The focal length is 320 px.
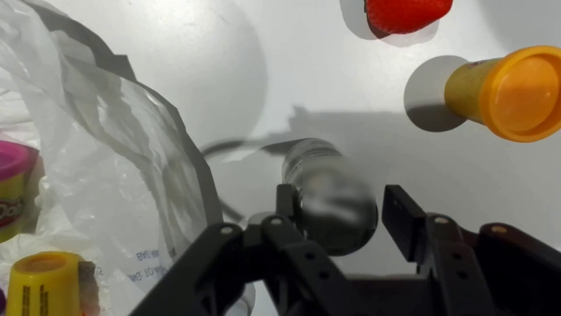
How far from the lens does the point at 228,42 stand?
20.9cm

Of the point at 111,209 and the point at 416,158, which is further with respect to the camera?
the point at 416,158

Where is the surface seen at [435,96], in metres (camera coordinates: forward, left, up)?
(0.223, -0.107, 0.044)

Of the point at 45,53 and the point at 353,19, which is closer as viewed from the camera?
the point at 45,53

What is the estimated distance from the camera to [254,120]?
0.223 meters

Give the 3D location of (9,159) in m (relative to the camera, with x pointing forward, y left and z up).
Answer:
(0.202, 0.171, 0.000)

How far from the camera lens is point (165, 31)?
0.674ft

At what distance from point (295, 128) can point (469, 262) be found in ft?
0.489

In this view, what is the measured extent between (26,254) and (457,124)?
327mm

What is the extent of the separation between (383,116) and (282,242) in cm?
14.8

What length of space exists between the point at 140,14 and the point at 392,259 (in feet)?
0.831

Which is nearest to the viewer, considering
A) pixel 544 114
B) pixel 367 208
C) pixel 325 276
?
pixel 325 276

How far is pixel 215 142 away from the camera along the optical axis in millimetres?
226

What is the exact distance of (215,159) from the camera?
0.230m

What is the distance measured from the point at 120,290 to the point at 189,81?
159 mm

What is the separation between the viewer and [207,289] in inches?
3.60

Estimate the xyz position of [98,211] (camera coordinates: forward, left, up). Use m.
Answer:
(0.202, 0.115, -0.033)

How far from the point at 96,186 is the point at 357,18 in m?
0.196

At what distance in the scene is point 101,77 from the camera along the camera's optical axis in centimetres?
18.4

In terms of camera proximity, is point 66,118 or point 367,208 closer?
point 367,208

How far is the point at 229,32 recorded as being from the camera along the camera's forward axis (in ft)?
0.679

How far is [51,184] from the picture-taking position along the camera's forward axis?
0.653ft

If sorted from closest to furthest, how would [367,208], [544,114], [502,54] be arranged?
[367,208] → [544,114] → [502,54]
